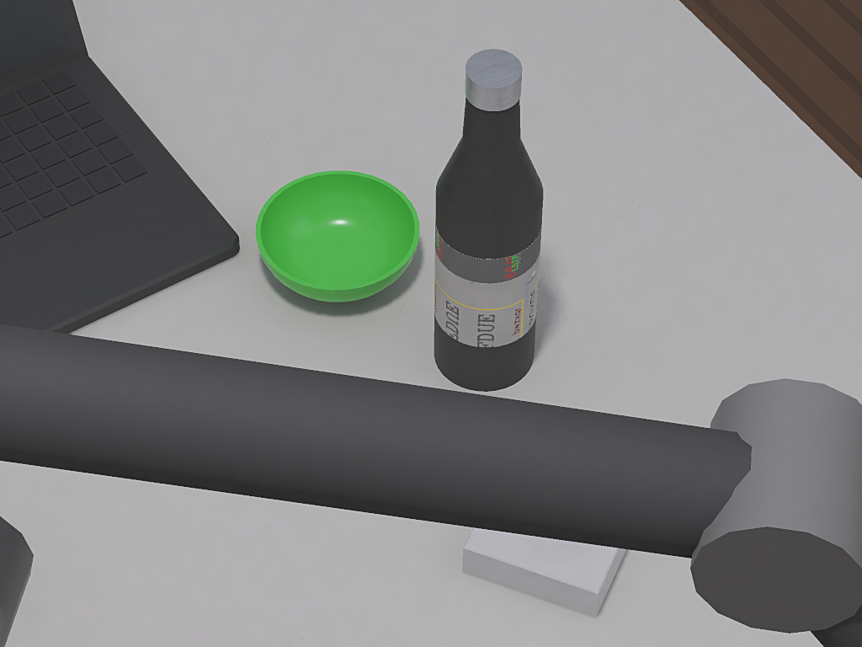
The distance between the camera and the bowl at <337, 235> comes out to 5 ft.
